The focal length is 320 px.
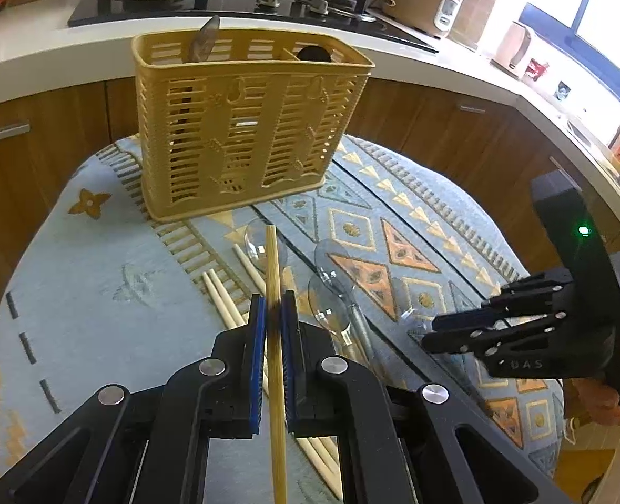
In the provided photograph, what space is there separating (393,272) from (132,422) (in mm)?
272

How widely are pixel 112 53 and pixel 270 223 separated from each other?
24.9 cm

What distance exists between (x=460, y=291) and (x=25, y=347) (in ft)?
1.29

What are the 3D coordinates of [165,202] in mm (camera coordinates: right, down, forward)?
(-117, -39, 242)

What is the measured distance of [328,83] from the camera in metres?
0.22

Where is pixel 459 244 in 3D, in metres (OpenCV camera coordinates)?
(0.180, -0.006, 0.359)

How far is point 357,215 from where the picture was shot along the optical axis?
1.088 feet

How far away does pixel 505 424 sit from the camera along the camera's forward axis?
23.3cm

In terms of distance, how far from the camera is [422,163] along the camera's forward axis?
2.630 feet

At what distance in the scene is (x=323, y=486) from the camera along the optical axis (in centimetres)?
17.7

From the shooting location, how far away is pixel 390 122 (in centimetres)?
60.5

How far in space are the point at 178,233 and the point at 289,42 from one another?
7.67 inches

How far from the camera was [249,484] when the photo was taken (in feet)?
0.54

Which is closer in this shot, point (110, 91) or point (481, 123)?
point (110, 91)

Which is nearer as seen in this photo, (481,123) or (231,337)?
(231,337)

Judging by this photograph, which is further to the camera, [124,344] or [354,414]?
[124,344]

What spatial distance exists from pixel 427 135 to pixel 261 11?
19.14 inches

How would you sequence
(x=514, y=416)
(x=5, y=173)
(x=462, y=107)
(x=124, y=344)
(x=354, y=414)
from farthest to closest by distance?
(x=462, y=107), (x=5, y=173), (x=514, y=416), (x=124, y=344), (x=354, y=414)

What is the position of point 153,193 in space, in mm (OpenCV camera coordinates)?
(-124, -46, 233)

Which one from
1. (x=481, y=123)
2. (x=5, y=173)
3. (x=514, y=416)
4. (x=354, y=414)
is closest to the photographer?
(x=354, y=414)

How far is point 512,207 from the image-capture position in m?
0.91

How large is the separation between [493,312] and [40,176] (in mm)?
522

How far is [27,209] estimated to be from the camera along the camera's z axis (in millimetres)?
328
